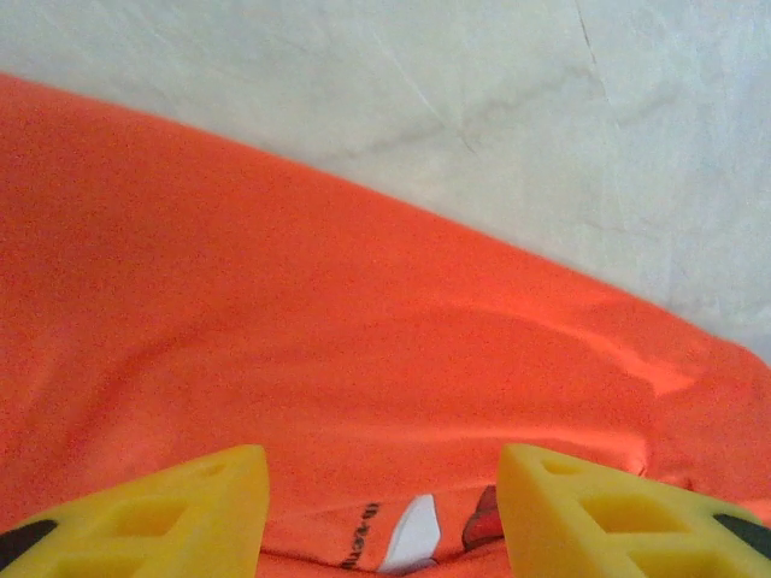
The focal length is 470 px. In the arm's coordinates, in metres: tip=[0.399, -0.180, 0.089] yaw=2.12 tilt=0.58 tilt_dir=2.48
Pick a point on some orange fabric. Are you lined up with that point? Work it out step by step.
Orange fabric: pixel (210, 295)
Going straight down, the gripper lands at: (272, 361)
Offset right in the image ≈ -0.016 m
Offset up in the image ≈ 0.024 m
Image right, in the arm's axes = (cos(yaw), sin(yaw)) = (cos(2.12), sin(2.12)) = (-0.522, 0.853)
Image up, in the arm's axes = (-sin(yaw), cos(yaw)) = (-0.853, -0.522)
Move = offset right × image right + offset up × image up = -0.016 × (-0.522, 0.853) + 0.024 × (-0.853, -0.522) = (-0.012, -0.026) m
New position = tip + move = (0.399, -0.180) + (-0.012, -0.026) = (0.387, -0.206) m
Distance to move = √((-0.012)² + (-0.026)²) = 0.029 m
Lined up (within 0.02 m)? 0.029 ≥ 0.02, so no
